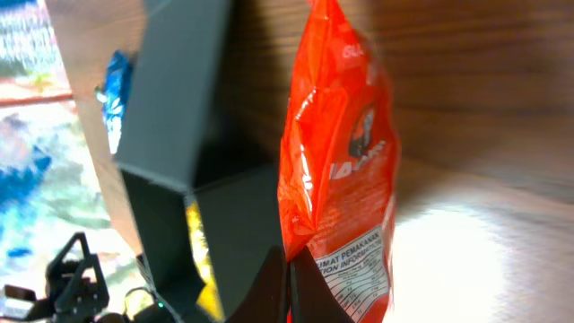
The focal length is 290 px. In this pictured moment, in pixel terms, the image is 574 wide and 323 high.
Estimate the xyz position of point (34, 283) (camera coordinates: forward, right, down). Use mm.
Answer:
(1146, -993, 489)

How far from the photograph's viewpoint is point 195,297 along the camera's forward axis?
0.367m

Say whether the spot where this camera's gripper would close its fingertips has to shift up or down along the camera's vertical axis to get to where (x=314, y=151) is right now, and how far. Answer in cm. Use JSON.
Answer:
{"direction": "up", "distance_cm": 3.8}

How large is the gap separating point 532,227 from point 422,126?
0.218 feet

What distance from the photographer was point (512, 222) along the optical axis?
136 millimetres

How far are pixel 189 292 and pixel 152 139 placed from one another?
22.5 cm

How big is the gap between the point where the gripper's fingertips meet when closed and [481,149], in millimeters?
110

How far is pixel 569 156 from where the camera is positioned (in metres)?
0.116

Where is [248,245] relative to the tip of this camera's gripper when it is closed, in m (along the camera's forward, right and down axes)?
(0.146, -0.029, 0.036)

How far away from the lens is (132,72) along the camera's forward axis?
16.56 inches

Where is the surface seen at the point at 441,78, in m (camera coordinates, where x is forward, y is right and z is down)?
(0.141, 0.077, -0.040)

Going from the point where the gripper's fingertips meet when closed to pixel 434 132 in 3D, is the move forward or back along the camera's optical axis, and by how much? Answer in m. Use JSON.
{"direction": "forward", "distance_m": 0.056}

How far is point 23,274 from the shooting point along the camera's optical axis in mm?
1116

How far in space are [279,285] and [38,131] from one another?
1.314 metres

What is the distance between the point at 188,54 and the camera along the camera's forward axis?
0.784ft

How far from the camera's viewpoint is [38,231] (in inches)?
43.57

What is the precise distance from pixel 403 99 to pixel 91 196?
1.369 metres

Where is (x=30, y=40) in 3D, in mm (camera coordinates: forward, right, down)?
(956, -843, -395)

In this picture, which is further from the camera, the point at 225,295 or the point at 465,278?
the point at 225,295

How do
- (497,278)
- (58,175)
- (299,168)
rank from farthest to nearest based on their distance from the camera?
(58,175) → (497,278) → (299,168)

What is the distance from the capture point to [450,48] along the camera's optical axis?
134 millimetres

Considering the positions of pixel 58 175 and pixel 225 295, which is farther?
pixel 58 175

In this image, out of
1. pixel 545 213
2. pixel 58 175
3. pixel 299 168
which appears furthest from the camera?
pixel 58 175

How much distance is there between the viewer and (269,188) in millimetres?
252

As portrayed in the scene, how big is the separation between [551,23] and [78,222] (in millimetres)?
1478

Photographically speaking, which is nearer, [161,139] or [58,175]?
[161,139]

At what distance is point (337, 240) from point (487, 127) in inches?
3.64
